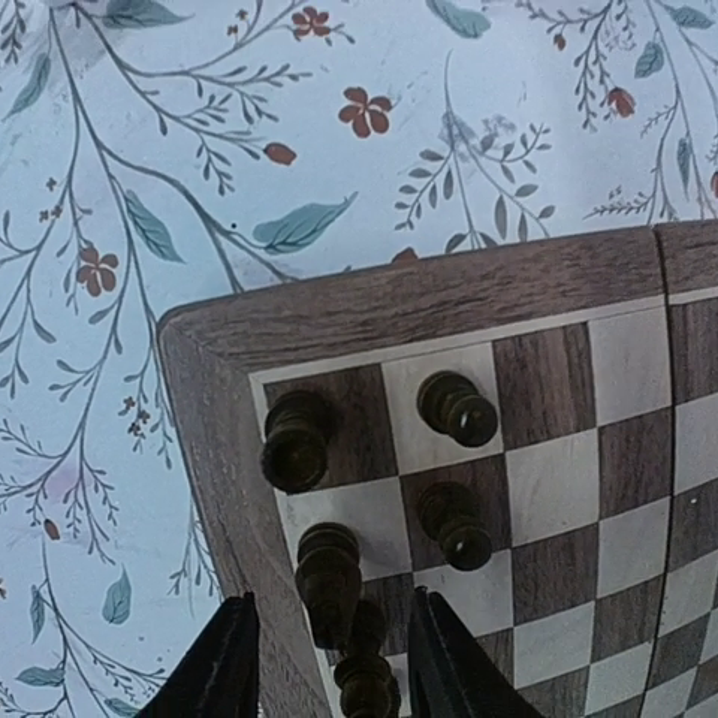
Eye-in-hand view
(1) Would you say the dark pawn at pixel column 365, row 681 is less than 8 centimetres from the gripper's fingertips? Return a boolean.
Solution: true
